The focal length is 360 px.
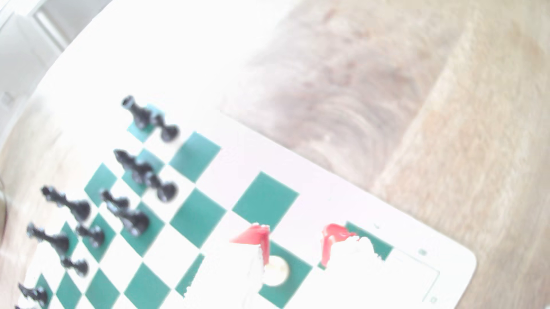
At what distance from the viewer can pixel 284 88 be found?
0.941 feet

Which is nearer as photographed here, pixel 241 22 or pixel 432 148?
pixel 432 148

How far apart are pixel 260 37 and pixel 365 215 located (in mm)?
198

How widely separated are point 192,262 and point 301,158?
4.30 inches

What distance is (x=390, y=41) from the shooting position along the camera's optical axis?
0.286 meters

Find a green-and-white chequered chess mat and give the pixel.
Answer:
[265, 199]

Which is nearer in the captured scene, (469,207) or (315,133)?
(469,207)

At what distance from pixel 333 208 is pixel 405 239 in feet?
0.173

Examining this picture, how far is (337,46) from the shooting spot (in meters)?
0.295

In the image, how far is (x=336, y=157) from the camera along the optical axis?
0.815 ft

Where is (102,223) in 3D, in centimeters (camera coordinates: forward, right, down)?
(27.0, -16.6, 5.5)

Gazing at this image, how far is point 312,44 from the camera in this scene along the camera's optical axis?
30.3cm

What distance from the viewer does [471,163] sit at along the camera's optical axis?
22.2 centimetres

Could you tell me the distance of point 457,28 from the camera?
0.912 ft

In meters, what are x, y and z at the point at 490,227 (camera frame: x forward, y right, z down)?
(0.200, 0.137, 0.045)

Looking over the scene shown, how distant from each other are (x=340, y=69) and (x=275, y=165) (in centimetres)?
9.8

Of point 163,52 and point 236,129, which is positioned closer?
point 236,129

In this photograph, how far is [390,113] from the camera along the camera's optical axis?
254mm
